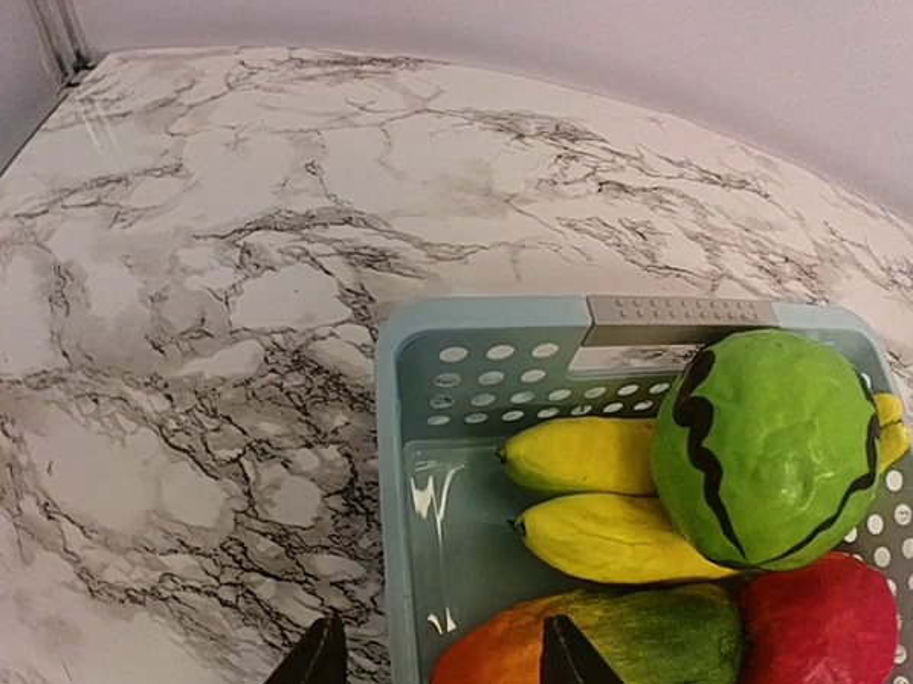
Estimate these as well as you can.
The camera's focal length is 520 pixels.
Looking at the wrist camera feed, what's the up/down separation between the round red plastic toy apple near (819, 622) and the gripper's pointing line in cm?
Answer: Down: 4.6 centimeters
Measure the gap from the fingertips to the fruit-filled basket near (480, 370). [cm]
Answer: 9.1 centimeters
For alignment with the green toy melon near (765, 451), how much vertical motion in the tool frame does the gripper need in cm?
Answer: Up: 2.0 centimeters
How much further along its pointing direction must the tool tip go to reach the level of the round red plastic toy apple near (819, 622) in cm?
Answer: 2.1 centimeters
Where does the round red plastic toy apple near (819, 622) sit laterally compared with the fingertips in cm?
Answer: Right: 13.2 centimeters
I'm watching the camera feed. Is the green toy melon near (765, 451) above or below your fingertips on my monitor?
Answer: Above
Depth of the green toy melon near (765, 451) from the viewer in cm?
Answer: 11.6 centimeters
